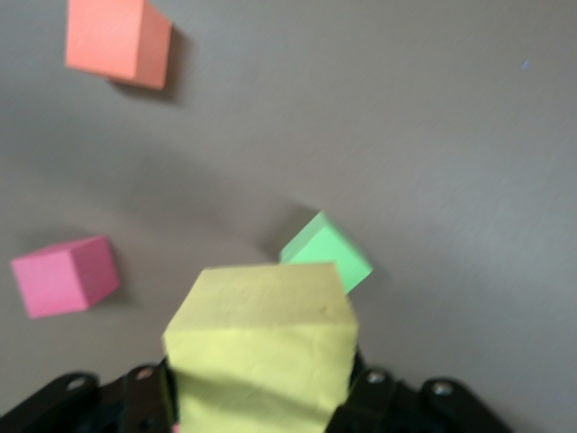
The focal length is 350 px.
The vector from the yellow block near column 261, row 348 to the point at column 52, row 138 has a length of 36 cm.
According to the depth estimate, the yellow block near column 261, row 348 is 11 cm from the camera.
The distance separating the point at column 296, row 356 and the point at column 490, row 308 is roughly 34 cm.
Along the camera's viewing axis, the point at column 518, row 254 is 36 cm out.
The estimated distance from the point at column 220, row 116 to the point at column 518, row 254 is 34 cm.
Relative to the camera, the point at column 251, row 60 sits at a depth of 33 cm.
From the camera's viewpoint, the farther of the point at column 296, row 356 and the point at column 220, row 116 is the point at column 220, row 116.
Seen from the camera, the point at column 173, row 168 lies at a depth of 36 cm.
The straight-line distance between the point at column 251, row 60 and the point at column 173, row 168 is 13 cm.
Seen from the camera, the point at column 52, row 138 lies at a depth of 36 cm.
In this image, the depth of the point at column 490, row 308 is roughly 38 cm.
